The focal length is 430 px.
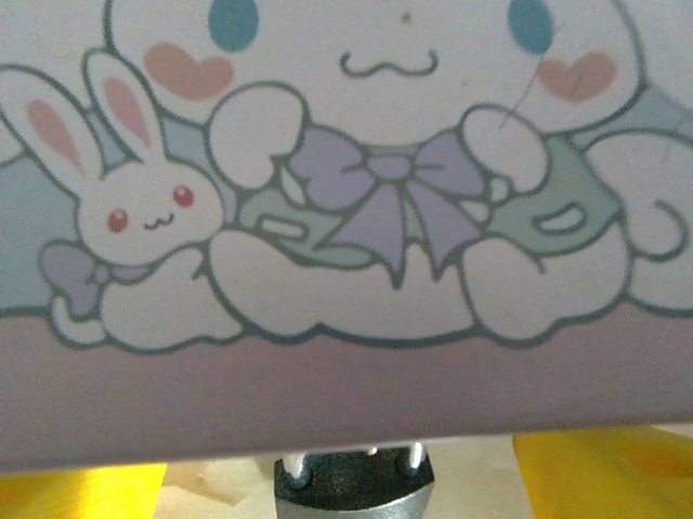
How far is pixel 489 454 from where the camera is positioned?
4.40 inches

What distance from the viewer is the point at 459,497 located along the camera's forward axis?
109mm

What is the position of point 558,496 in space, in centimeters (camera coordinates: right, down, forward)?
(4.0, 4.3, 7.7)

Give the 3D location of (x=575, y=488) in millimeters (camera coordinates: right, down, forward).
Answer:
(40, 38, 71)

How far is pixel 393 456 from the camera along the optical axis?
0.106m

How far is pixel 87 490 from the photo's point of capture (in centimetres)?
6.5

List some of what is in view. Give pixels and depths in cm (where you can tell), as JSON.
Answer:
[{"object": "pastel cartoon box", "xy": [358, 216]}, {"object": "padlock", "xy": [352, 484], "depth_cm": 10.4}]

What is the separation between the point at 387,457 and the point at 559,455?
43 millimetres

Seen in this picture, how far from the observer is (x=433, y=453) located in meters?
0.111

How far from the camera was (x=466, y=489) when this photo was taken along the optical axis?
0.358 feet

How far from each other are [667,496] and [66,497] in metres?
0.083

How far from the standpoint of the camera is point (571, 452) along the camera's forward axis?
0.073 meters

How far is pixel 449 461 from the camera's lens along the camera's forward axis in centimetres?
11.0
